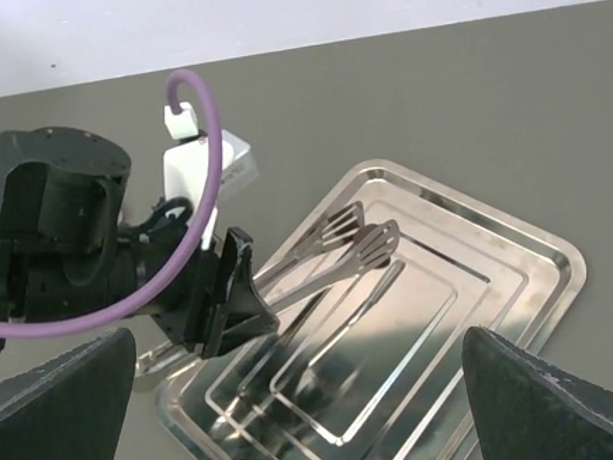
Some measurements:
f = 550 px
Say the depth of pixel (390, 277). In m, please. 0.523 metres from the camera.
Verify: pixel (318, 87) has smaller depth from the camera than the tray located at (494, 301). no
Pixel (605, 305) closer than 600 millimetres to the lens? yes
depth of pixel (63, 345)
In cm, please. The camera is 57.5 centimetres from pixel (63, 345).
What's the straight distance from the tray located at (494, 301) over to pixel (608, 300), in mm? Approximately 93 millimetres.
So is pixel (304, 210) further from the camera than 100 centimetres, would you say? no
